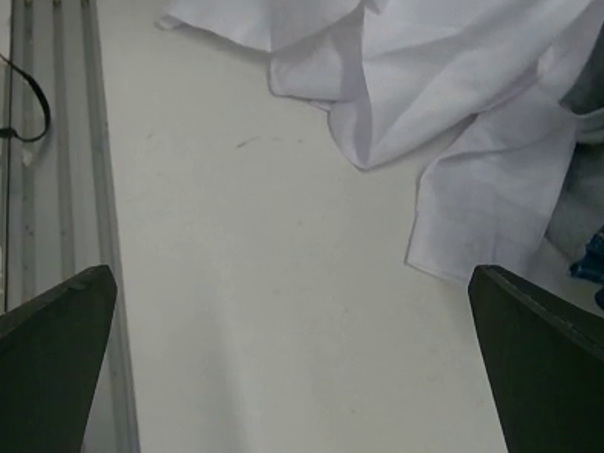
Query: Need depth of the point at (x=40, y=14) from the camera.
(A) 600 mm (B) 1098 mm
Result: (A)
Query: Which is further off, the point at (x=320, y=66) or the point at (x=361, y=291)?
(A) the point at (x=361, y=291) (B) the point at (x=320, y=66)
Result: (B)
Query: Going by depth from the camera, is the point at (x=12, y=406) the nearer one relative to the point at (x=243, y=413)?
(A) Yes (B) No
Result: (A)
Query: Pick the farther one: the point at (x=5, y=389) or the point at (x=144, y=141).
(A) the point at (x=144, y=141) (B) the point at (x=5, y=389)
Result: (A)
